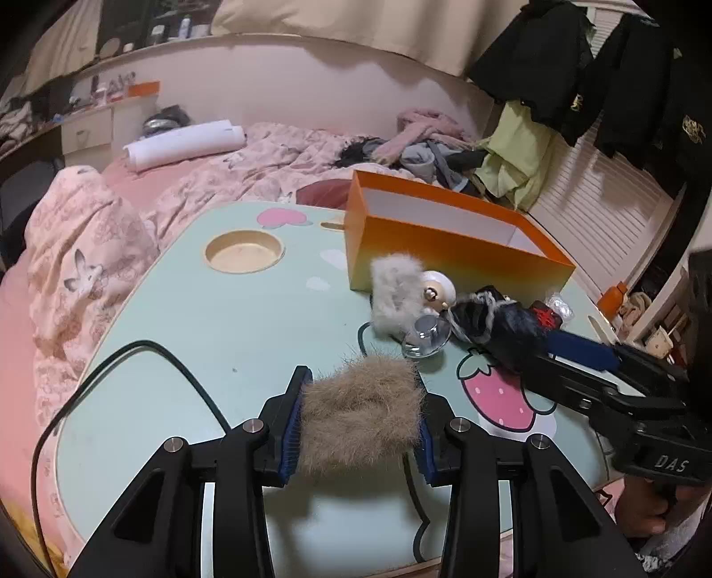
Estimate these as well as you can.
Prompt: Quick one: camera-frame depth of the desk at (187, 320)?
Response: The camera is 16.4 centimetres from the desk at (187, 320).

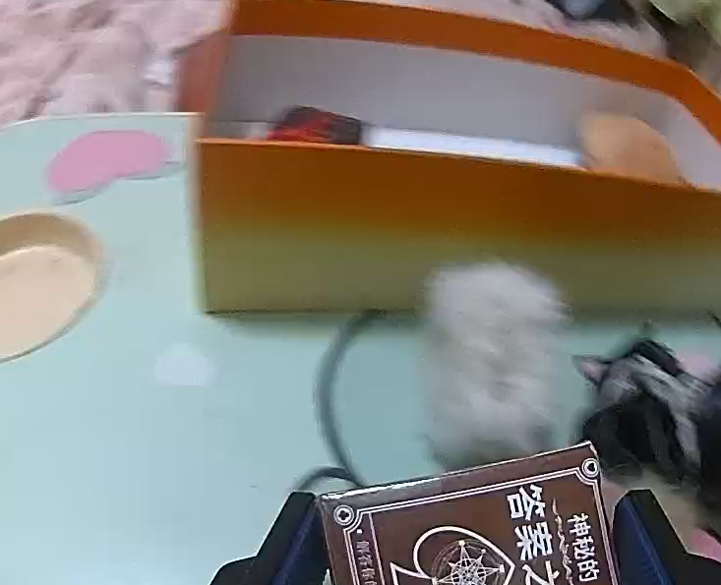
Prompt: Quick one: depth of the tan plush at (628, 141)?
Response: The camera is 28.7 centimetres from the tan plush at (628, 141).

